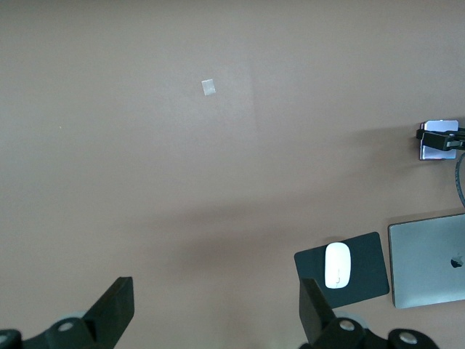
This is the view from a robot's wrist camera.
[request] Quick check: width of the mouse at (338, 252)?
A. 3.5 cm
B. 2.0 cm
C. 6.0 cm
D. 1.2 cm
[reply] C
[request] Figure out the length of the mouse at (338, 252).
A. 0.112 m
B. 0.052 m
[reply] A
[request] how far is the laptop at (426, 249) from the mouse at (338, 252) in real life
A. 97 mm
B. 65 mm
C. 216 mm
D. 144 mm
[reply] C
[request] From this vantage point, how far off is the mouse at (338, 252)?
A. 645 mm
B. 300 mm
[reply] A
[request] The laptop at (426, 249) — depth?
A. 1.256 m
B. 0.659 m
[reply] B
